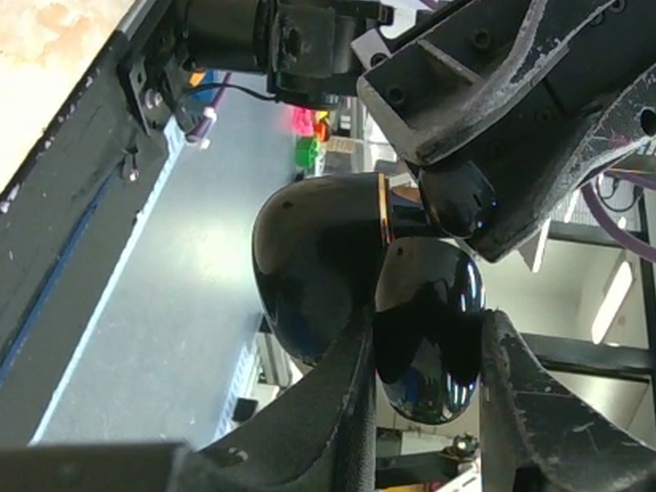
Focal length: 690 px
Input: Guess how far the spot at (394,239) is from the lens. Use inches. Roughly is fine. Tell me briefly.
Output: Relative to the camera, the spot at (394,239) sits at a depth of 5 in.
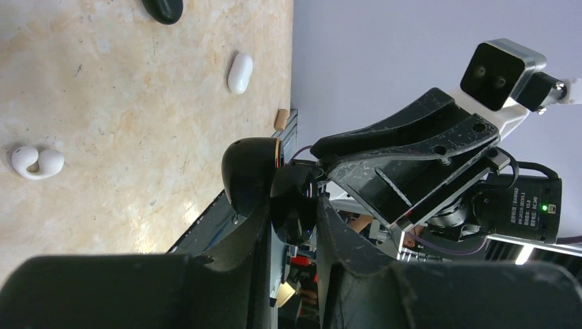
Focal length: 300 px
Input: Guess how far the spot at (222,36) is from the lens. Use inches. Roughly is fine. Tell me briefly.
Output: Relative to the camera, the spot at (222,36) sits at a depth of 16 in.
